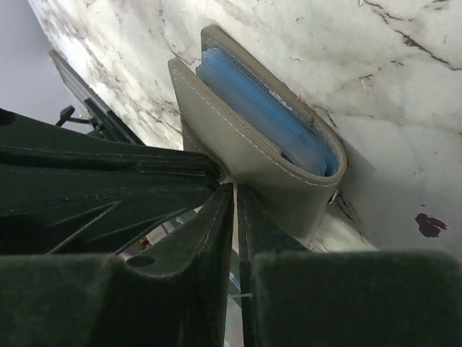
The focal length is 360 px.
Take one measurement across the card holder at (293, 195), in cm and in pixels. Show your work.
Actual span ≈ 7.6 cm
Opposite edges: (171, 60), (329, 198)
Span in pixels = √((329 - 171)² + (198 - 60)²) = 210 px
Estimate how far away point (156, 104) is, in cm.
26.2
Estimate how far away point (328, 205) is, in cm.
13.9
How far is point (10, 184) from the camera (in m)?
0.114
